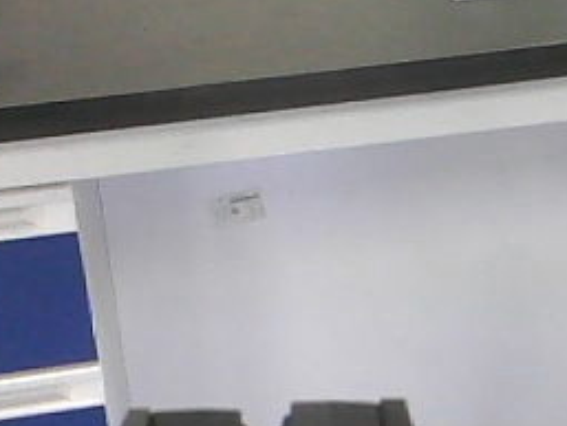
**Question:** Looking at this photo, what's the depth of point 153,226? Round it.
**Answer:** It's roughly 114 cm from the lens.

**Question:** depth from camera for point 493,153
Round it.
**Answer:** Estimated at 117 cm.

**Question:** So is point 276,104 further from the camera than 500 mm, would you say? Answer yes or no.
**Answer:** yes

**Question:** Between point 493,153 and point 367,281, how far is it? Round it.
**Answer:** Best guess: 20 cm.

